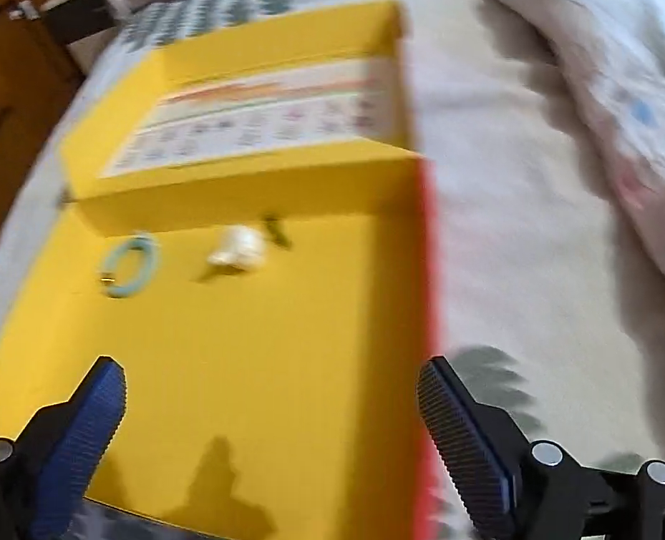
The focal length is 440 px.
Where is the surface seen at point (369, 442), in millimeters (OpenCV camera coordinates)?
(23, 99, 242)

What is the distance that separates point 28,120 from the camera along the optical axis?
1.07 meters

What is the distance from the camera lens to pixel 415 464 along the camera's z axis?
23.0 cm

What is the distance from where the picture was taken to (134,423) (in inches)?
10.89

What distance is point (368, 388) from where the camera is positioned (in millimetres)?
263

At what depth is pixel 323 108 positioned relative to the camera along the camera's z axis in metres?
0.38

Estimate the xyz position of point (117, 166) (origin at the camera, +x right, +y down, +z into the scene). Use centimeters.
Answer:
(-20.9, -10.2, 39.0)

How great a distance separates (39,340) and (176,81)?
377 mm

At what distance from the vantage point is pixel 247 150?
0.35 m

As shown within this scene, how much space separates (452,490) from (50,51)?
1.79 metres

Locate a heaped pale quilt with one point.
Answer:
(635,24)

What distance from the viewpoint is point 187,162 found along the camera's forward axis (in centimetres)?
36.0

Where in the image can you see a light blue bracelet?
[131,262]

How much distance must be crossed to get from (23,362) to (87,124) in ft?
0.81

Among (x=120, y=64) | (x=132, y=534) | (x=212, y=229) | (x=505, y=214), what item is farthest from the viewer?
(x=120, y=64)

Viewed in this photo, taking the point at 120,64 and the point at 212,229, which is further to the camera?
the point at 120,64

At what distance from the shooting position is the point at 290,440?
252 millimetres

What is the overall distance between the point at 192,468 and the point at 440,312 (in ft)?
0.62

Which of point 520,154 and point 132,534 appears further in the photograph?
point 520,154
